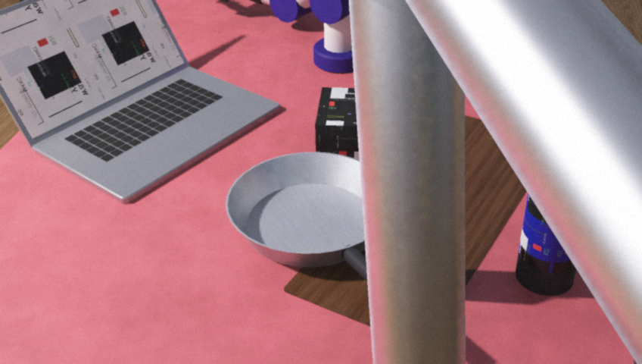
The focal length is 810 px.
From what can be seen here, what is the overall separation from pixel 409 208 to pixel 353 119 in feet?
2.315

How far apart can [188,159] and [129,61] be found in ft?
0.961

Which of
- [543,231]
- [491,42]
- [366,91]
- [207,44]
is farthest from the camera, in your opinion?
[207,44]

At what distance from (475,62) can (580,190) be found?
92mm

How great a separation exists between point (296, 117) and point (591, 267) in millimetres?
1119

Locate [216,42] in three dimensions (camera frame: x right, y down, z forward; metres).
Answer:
(-0.215, -0.289, 1.673)

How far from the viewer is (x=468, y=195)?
122.6cm

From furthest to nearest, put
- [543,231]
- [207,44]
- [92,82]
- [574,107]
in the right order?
[207,44], [92,82], [543,231], [574,107]

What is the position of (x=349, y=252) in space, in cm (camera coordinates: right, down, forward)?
(3.7, 9.2, 105.3)

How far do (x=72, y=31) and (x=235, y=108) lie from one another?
1.034 ft

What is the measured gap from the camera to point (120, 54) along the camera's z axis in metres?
1.470

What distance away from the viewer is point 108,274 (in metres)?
1.095

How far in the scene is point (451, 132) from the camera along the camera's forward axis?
1.854 ft

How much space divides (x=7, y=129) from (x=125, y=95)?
1.478 m

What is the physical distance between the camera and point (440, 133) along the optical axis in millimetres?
560

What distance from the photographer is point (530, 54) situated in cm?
36.0

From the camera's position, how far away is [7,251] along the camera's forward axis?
1139 mm

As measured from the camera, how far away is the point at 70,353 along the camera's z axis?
981 mm

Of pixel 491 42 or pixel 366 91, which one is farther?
pixel 366 91

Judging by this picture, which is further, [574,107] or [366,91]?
[366,91]

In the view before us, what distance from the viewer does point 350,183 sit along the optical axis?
1232 millimetres

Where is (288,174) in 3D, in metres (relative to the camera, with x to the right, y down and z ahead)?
(-0.049, -0.012, 1.244)
